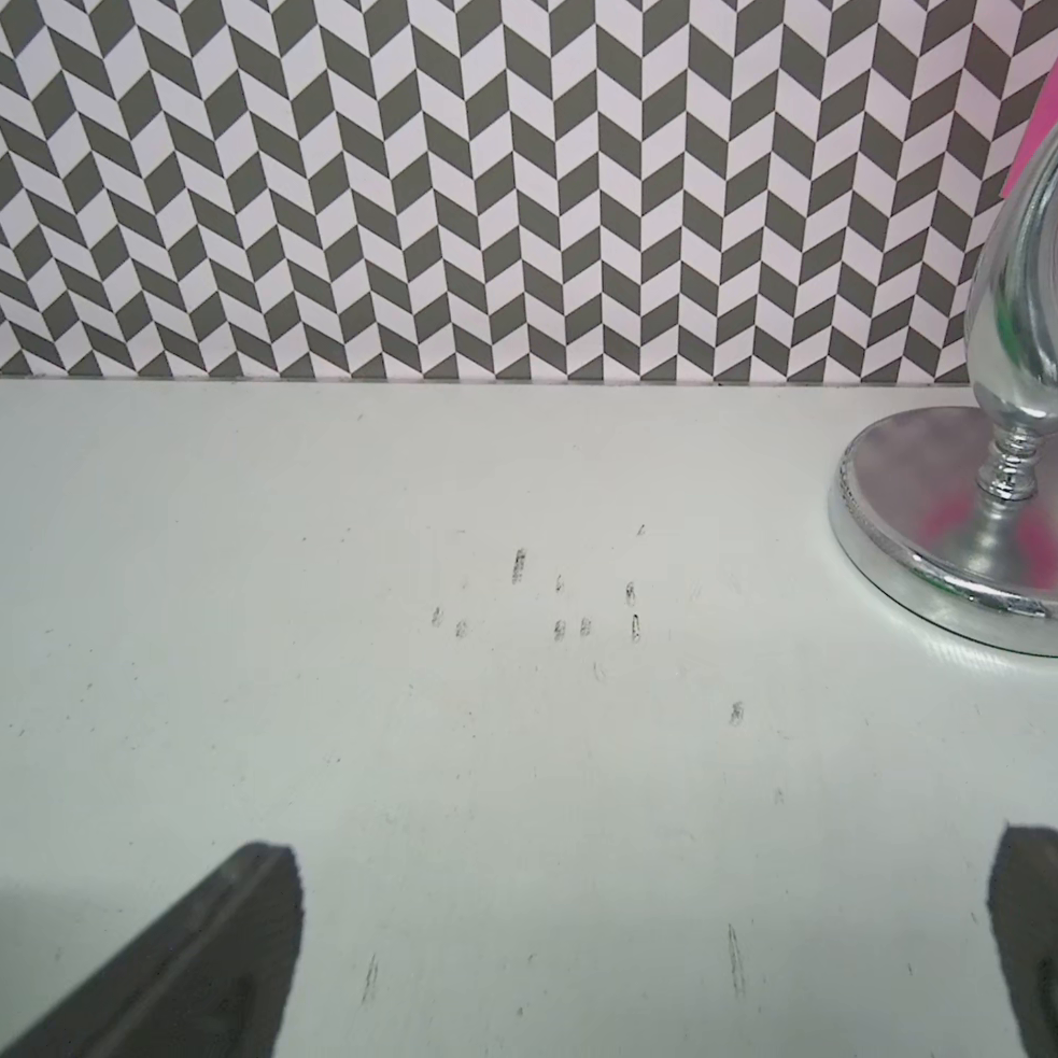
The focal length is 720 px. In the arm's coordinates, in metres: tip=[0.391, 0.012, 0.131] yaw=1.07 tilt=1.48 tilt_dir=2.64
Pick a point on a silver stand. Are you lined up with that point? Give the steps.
Silver stand: pixel (1011, 533)
Where the gripper would land if it went straight down: below the image
Gap right in the image: about 0.173 m
Gap up in the image: about 0.188 m
Image right, in the arm's axes = (cos(yaw), sin(yaw)) = (cos(1.07), sin(1.07)) = (0.480, 0.877)
Image up, in the arm's axes = (-sin(yaw), cos(yaw)) = (-0.877, 0.480)
Move = gap right * image right + gap up * image up = 0.173 * (0.480, 0.877) + 0.188 * (-0.877, 0.480) = (-0.082, 0.242) m
Goal = tip + move = (0.391, 0.012) + (-0.082, 0.242) = (0.309, 0.254) m
Distance to move = sqrt((-0.082)^2 + 0.242^2) = 0.256 m
Lined up (within 0.02 m)? 0.256 >= 0.02, so no
